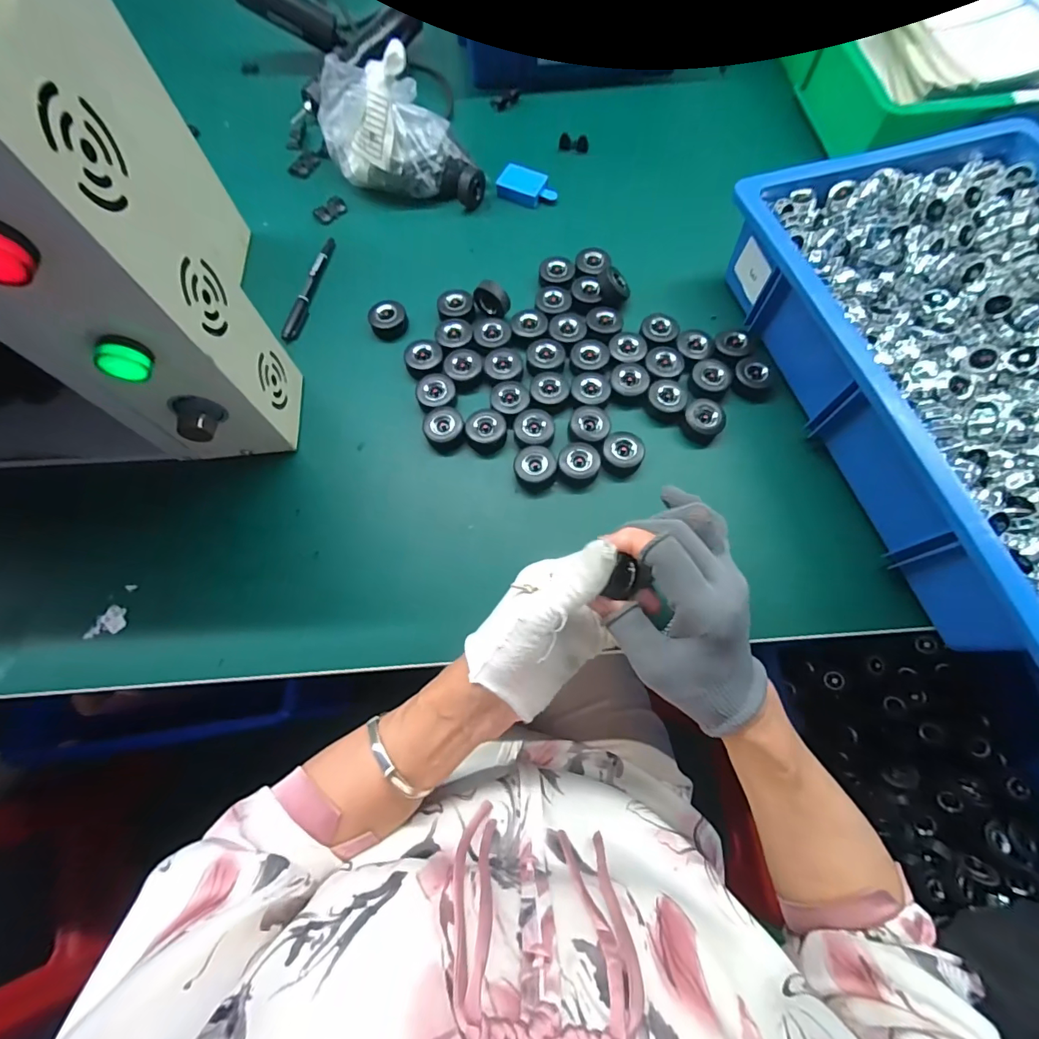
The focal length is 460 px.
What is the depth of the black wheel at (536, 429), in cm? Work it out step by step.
Opposite edges: (512, 427), (554, 427)
Actual size across the view ~ 3.9 cm
Apparent size = 554 - 512 = 42 px
Distance = focal length * actual size / apparent size = 460 * 3.9 / 42 = 42.7 cm
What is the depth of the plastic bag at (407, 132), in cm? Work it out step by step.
Opposite edges: (326, 56), (476, 209)
Actual size across the view ~ 23.8 cm
Apparent size = sqrt((476 - 326)**2 + (209 - 56)**2) = 214 px
Distance = focal length * actual size / apparent size = 460 * 23.8 / 214 = 51.2 cm
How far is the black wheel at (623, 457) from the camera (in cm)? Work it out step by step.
Opposite edges: (623, 431), (623, 477)
Actual size across the view ~ 4.1 cm
Apparent size = 477 - 431 = 46 px
Distance = focal length * actual size / apparent size = 460 * 4.1 / 46 = 41.0 cm
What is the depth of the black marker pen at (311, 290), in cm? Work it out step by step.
Opposite edges: (331, 238), (285, 343)
Actual size across the view ~ 12.3 cm
Apparent size = sqrt((331 - 285)**2 + (343 - 238)**2) = 115 px
Distance = focal length * actual size / apparent size = 460 * 12.3 / 115 = 49.2 cm
